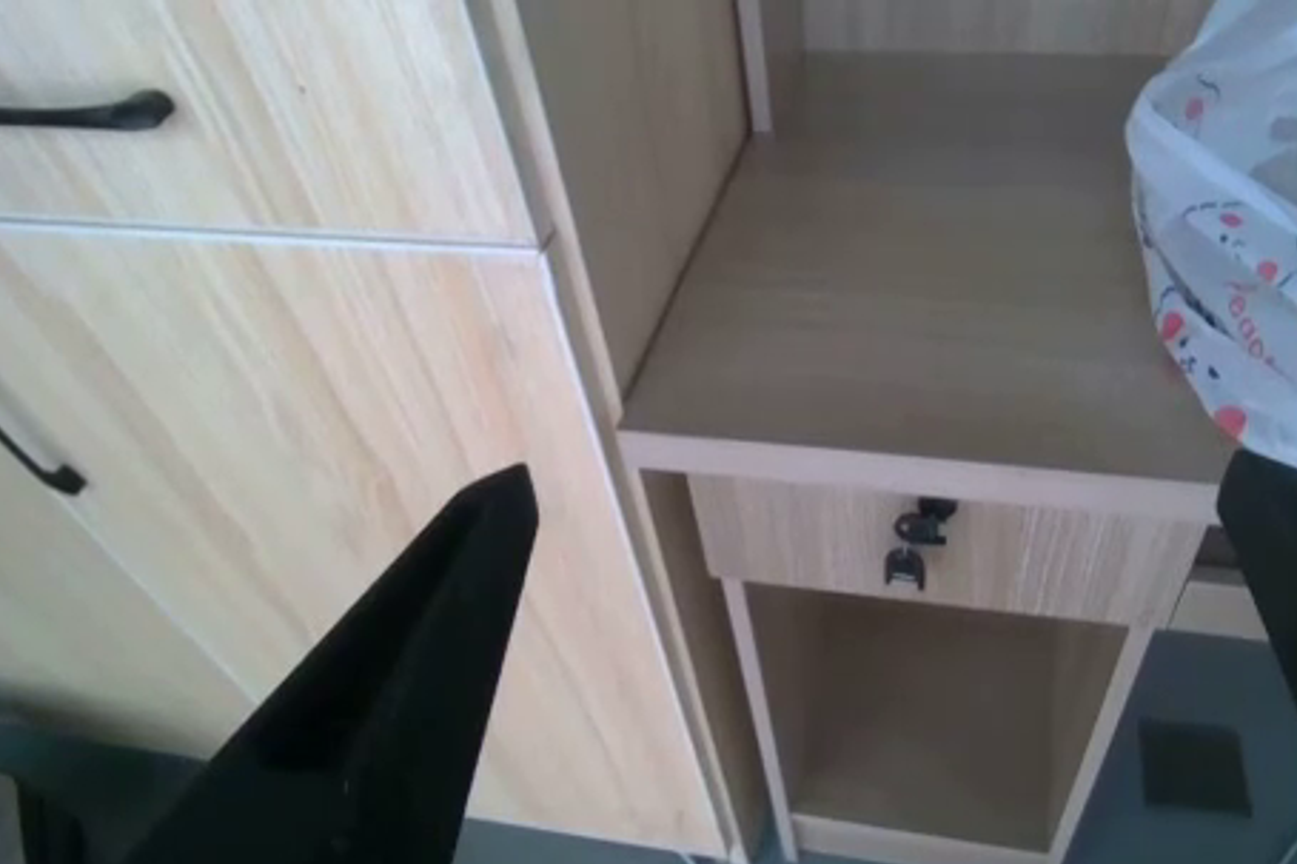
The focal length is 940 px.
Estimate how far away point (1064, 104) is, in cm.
70.0
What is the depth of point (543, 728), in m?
0.795
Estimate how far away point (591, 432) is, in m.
0.513
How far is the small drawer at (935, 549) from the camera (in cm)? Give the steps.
Actual size ≈ 28.8 cm
Opposite edges: (700, 525), (1185, 576)
Size in the image = √((1185 − 700)² + (576 − 525)²) = 488 px
Depth = focal length × actual size ÷ size in the image = 940 × 28.8 ÷ 488 = 55.5 cm
